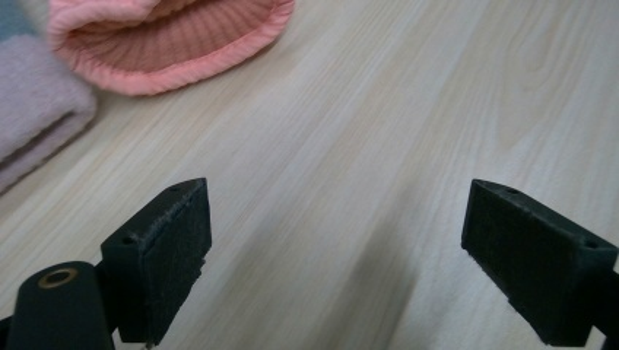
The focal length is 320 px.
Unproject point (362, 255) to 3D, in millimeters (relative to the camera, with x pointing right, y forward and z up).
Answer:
(21, 124, -32)

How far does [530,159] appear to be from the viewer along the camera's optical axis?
14.3 cm

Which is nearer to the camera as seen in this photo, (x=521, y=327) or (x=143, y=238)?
(x=143, y=238)

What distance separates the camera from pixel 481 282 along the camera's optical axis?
0.122m

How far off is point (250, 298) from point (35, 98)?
4.45 inches

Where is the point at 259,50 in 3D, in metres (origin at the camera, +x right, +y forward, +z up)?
(-0.026, 0.161, 0.064)

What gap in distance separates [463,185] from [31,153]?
0.179m

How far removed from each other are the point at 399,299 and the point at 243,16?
0.134m

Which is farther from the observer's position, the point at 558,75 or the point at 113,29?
the point at 558,75

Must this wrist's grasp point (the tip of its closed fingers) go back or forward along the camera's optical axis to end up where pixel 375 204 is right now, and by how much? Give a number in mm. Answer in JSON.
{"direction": "forward", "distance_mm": 18}

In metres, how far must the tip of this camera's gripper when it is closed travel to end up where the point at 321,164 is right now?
0.028

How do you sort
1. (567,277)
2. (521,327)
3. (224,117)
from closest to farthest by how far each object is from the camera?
(567,277), (521,327), (224,117)

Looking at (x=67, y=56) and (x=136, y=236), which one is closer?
(x=136, y=236)

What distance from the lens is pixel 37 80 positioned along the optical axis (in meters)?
0.125

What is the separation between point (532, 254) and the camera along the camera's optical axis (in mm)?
70

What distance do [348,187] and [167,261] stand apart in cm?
8.1

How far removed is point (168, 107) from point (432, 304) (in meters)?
0.140

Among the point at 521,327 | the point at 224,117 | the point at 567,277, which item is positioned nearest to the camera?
the point at 567,277

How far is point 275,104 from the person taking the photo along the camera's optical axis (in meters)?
0.149

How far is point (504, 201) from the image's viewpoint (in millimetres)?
77

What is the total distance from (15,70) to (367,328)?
0.560 feet

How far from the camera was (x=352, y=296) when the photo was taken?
0.118m

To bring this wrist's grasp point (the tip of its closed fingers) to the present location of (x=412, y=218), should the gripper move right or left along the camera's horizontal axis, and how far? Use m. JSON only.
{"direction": "right", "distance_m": 0.033}

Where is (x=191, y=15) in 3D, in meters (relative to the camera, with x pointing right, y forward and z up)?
(-0.049, 0.132, 0.067)

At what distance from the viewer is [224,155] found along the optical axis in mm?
138

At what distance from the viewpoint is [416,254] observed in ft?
0.409

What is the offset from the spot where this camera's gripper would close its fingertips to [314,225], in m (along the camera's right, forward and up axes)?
(-0.008, 0.014, -0.013)
